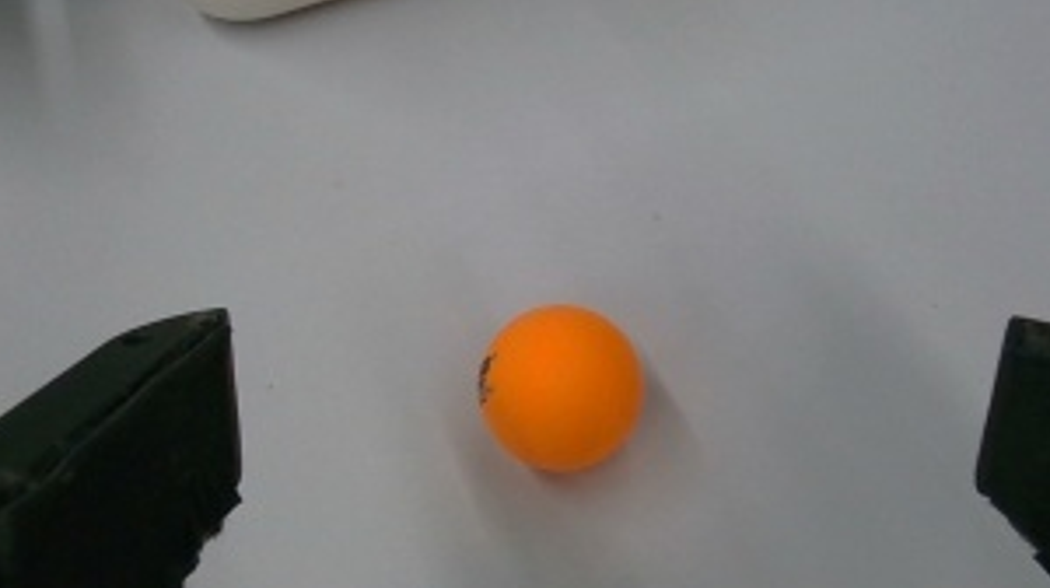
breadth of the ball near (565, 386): 3.7 centimeters
